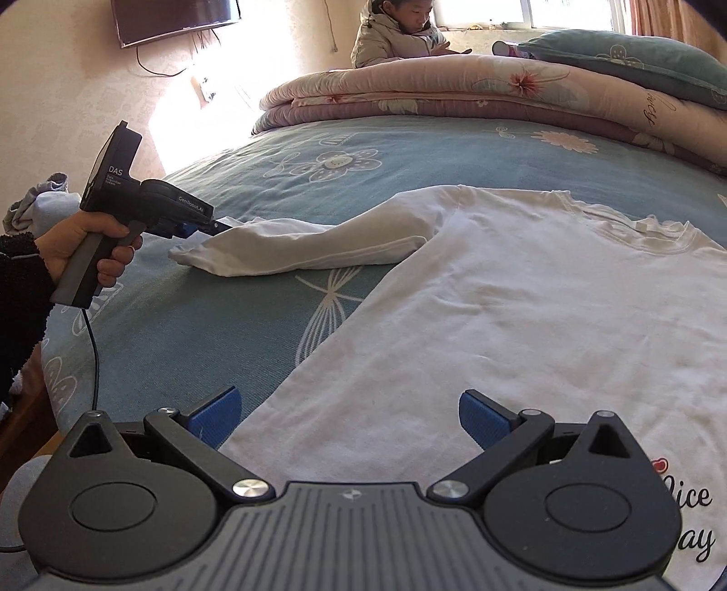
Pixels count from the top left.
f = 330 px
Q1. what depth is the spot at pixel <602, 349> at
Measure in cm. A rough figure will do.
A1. 18 cm

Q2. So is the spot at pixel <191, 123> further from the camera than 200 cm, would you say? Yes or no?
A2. no

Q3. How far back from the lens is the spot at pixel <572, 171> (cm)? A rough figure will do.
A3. 41 cm

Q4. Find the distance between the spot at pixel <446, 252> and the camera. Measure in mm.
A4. 285 mm

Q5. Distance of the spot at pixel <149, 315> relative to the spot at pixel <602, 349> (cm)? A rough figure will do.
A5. 41 cm

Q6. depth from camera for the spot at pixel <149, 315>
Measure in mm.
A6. 321 mm

